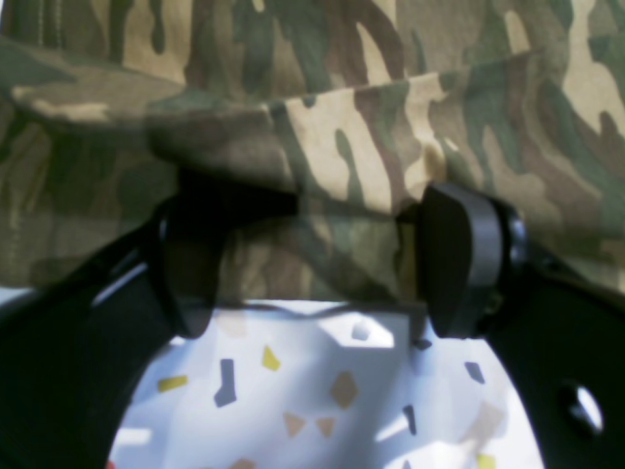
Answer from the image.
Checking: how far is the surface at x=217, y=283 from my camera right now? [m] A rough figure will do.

0.10

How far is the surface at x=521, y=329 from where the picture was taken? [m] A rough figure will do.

0.07

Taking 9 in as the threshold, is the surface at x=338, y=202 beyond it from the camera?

No.

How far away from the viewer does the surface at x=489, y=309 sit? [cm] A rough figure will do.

8

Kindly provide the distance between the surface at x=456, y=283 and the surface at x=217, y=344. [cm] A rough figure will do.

7

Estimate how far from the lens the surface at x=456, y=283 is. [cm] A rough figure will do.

8

